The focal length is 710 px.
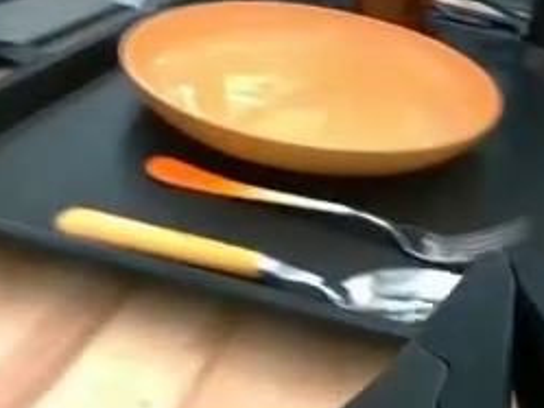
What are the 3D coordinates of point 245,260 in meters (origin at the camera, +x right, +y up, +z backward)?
(-0.010, -0.025, -0.332)

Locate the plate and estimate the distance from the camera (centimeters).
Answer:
(315, 86), 52.0 centimeters

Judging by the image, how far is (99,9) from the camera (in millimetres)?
624

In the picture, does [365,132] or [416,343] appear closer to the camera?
[416,343]

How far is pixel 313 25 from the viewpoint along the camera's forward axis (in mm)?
567

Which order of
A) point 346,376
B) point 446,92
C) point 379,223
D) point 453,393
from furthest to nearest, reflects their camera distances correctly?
1. point 446,92
2. point 379,223
3. point 346,376
4. point 453,393

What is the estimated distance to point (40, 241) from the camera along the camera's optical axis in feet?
1.044

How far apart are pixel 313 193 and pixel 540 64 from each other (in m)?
0.319

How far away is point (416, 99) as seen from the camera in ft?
1.651

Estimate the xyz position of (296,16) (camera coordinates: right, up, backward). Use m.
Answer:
(0.020, 0.149, -0.571)

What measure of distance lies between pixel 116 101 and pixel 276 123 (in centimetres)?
9.9

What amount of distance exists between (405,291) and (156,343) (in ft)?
0.355

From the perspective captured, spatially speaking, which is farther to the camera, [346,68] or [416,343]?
[346,68]

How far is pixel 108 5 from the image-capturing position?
63.1 cm

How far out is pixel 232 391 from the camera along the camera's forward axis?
28.3 centimetres

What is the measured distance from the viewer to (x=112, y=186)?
1.291 feet

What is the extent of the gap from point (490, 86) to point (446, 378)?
0.445 metres

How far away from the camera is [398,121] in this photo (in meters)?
0.484
